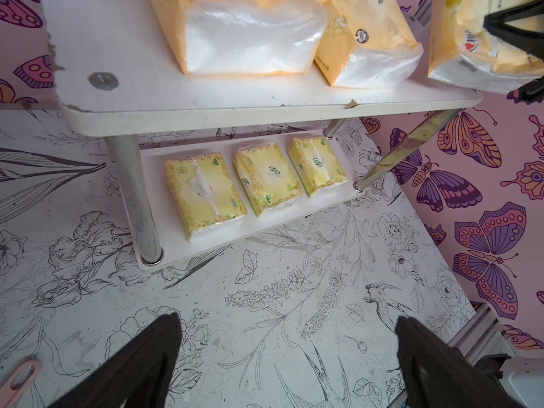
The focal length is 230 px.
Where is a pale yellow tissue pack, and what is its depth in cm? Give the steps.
Position in the image: (209, 203)
Edge pixels: (193, 156), (217, 225)
Apparent span = sqrt((217 - 193)^2 + (225 - 156)^2) = 73 px
Real span ≈ 11.9 cm
Depth = focal length * real span / apparent span = 230 * 11.9 / 73 = 37.5 cm
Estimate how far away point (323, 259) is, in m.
0.513
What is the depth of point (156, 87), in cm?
12.5
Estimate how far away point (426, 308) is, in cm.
56.3
